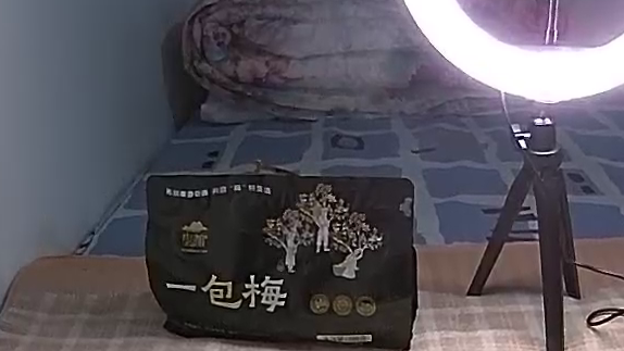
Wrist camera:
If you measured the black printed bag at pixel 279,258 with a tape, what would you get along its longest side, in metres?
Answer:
0.240 m.
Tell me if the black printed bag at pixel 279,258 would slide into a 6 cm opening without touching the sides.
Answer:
No.
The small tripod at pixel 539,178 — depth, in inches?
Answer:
21.8 in.
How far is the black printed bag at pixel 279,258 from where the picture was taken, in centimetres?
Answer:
56.8 cm.
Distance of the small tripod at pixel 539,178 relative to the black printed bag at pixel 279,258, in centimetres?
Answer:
23.1 cm.
